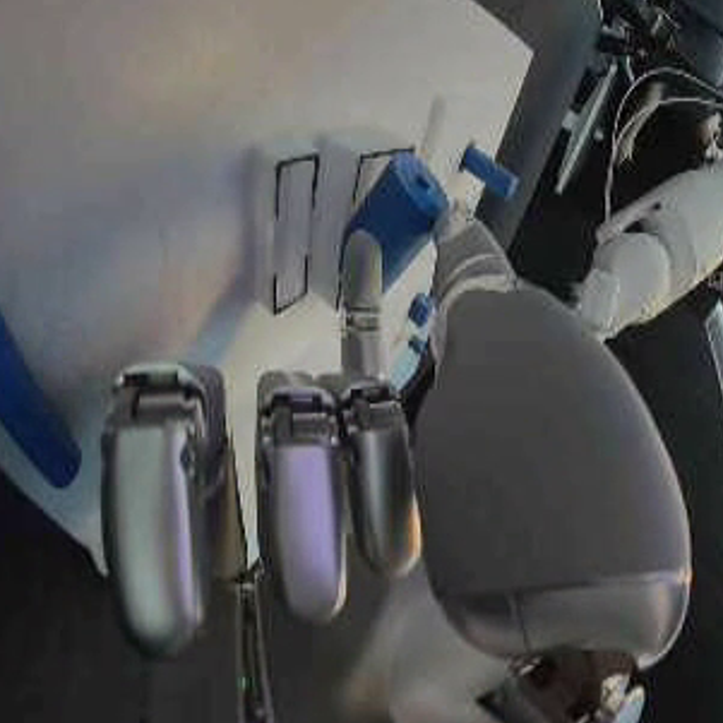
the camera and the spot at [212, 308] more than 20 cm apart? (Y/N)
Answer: N
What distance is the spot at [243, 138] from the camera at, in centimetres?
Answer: Its depth is about 9.5 cm.
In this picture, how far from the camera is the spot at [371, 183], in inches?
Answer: Depth: 5.1 in.
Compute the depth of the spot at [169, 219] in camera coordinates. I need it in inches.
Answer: 3.5 in.
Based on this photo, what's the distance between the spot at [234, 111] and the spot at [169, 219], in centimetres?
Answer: My estimate is 3.3 cm.
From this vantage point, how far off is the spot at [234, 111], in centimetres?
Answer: I'd say 8.7 cm.
